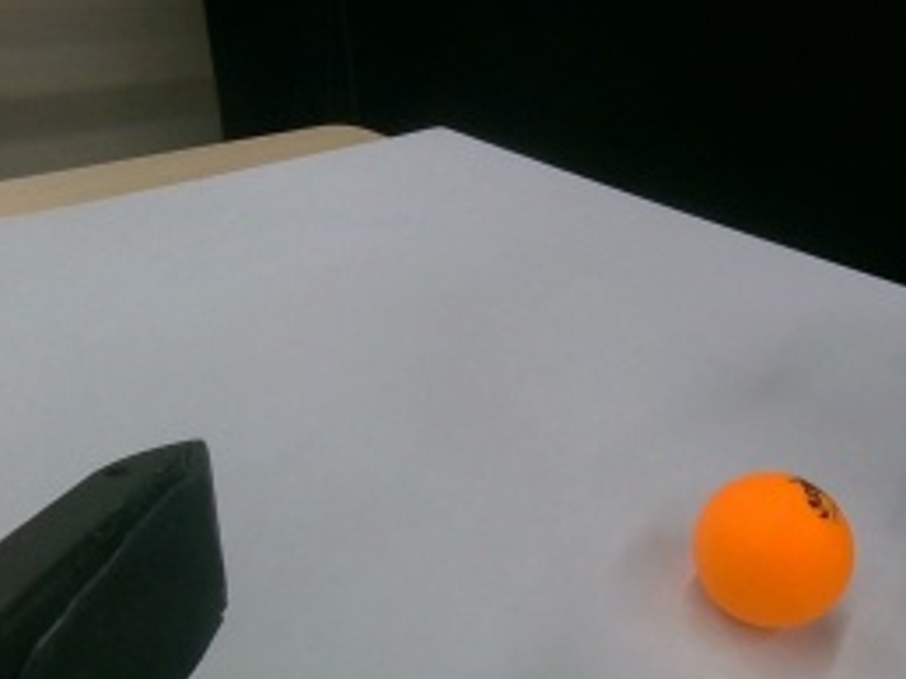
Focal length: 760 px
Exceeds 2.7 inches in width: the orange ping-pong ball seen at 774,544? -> Nope
